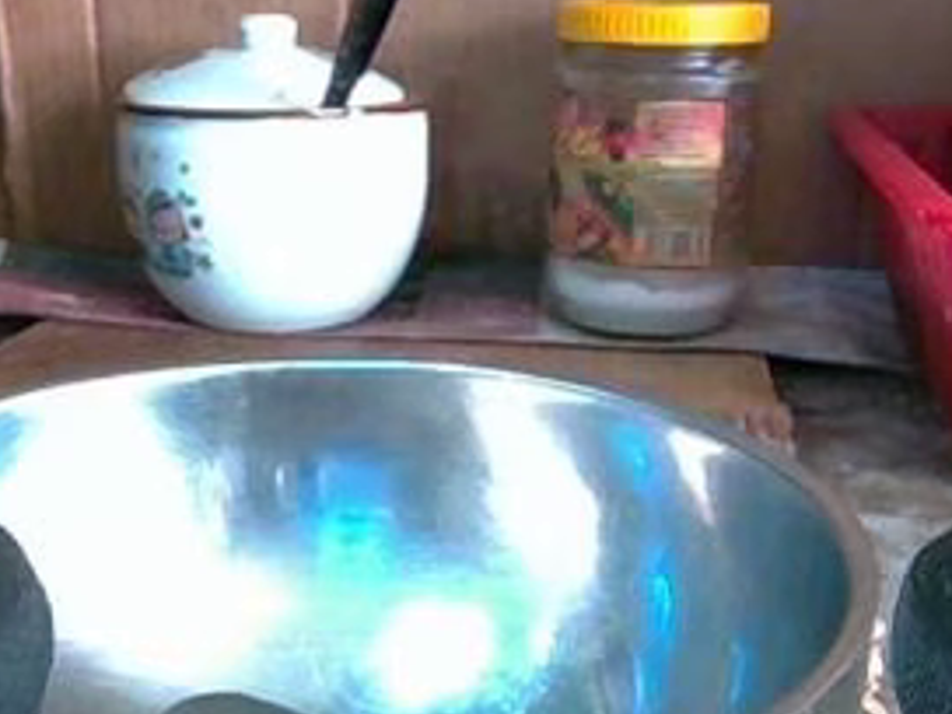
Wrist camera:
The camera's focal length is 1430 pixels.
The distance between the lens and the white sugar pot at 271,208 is 49.6 centimeters.
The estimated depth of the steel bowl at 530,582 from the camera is 22.1 centimeters.
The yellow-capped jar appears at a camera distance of 48.1 centimeters.
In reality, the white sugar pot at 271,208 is 11.1 centimeters wide.
